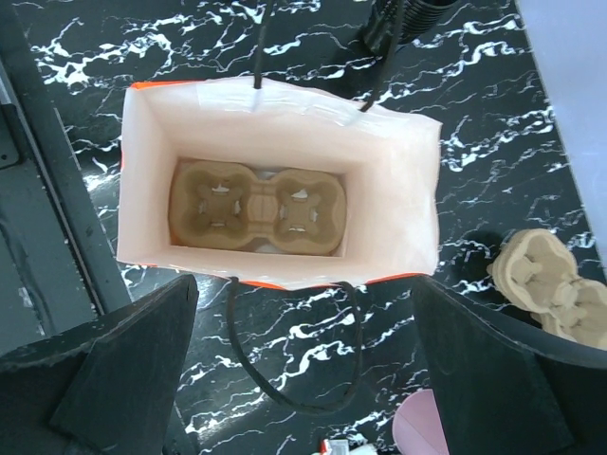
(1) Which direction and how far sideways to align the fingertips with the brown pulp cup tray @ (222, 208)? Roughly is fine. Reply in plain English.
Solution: Looks like 109mm left.
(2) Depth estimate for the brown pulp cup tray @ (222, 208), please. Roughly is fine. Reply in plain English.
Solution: Close to 489mm.
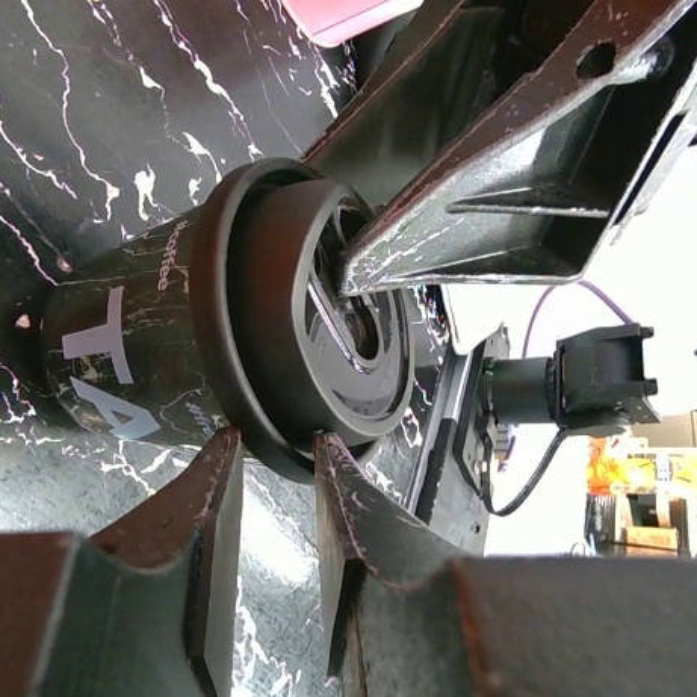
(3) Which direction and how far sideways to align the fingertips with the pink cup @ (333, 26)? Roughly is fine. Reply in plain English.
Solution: Looks like 27mm right.
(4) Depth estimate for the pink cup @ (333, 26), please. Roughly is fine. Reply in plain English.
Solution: Close to 356mm.
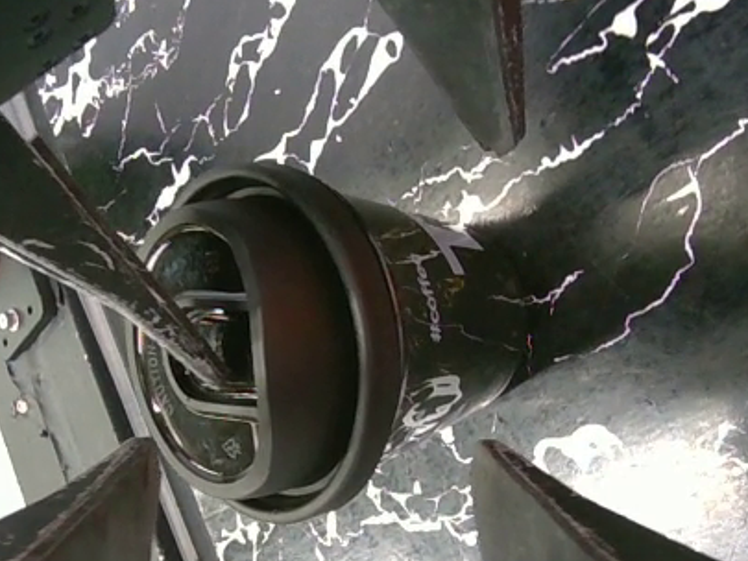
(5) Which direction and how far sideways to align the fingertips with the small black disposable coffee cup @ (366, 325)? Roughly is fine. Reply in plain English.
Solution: Looks like 11mm right.
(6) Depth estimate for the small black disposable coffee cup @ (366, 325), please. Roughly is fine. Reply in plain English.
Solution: Close to 146mm.
